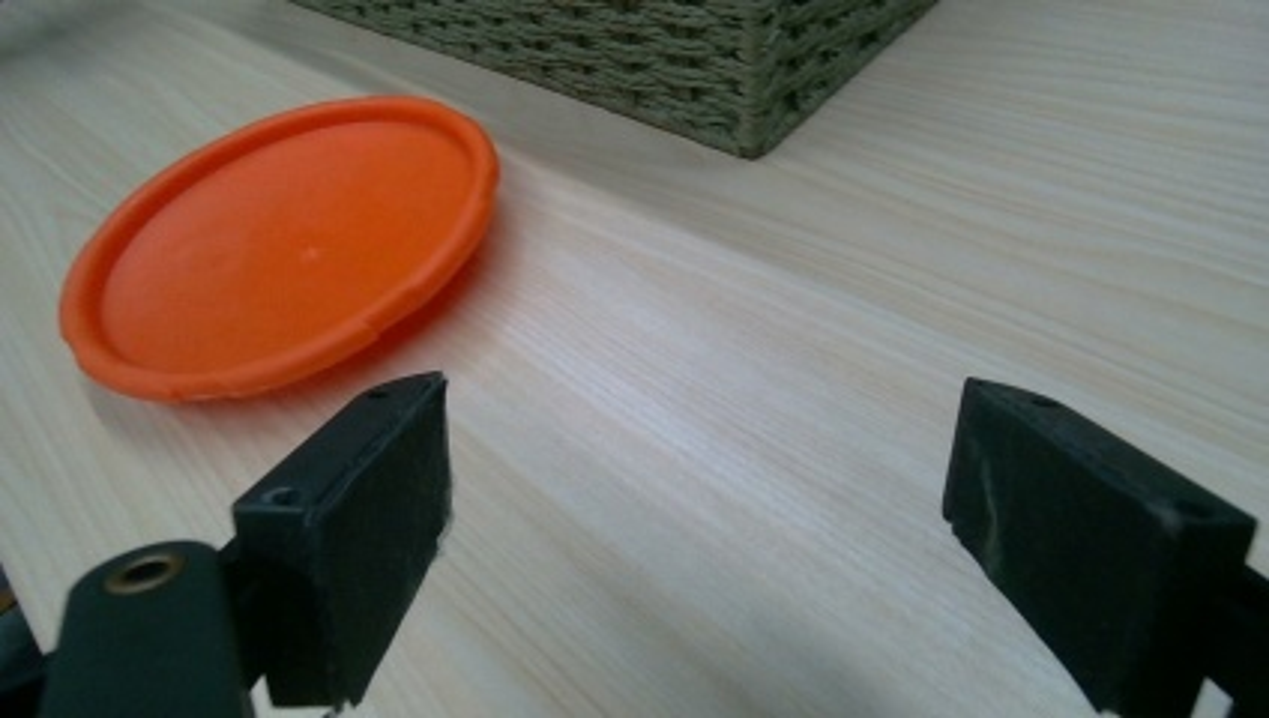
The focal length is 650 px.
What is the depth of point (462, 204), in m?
0.228
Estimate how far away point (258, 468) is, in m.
0.187
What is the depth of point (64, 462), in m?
0.199
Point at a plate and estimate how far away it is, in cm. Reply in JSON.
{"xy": [285, 237], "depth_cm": 24.0}
